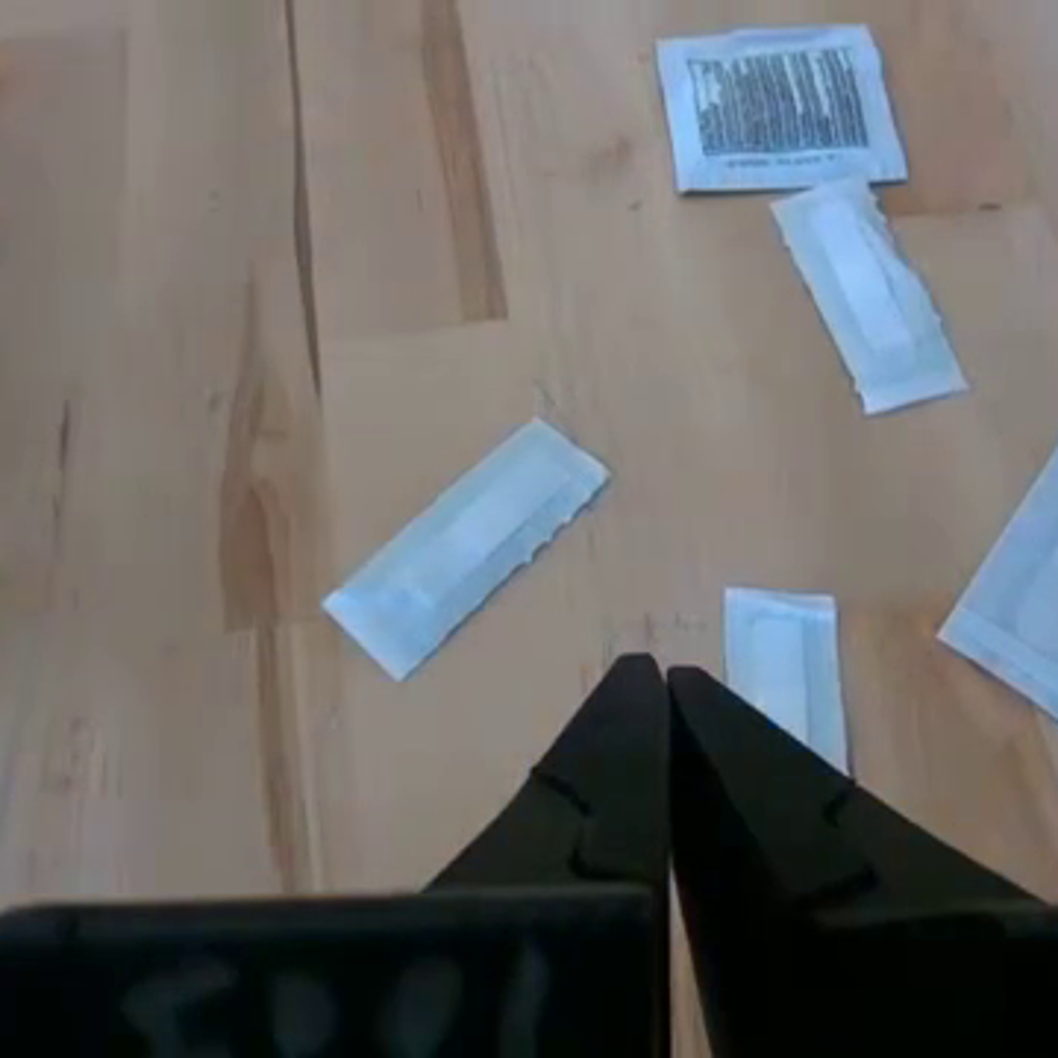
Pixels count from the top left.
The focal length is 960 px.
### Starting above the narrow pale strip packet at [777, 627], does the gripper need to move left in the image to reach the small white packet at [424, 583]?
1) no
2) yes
2)

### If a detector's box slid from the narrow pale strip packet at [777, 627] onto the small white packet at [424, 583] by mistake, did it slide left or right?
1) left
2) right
1)

